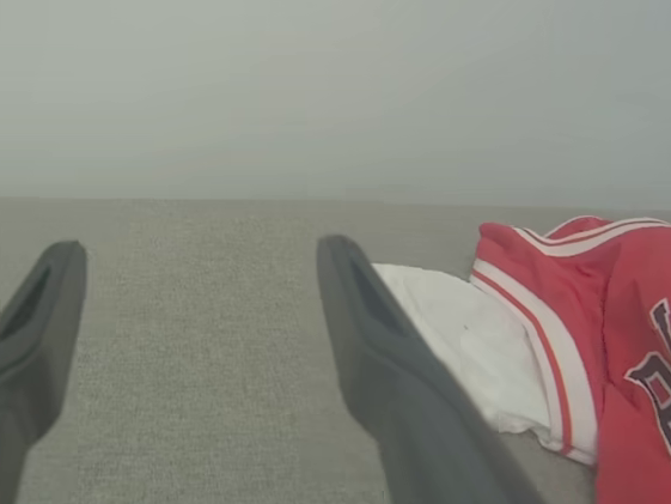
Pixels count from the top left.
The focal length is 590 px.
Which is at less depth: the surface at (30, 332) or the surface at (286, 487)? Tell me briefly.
The surface at (30, 332) sits closer.
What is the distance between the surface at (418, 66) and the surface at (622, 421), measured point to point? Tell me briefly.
They're about 45.7 cm apart.
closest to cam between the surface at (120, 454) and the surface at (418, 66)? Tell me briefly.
The surface at (120, 454) is closer.
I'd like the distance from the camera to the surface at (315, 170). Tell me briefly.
Depth: 68.1 cm.
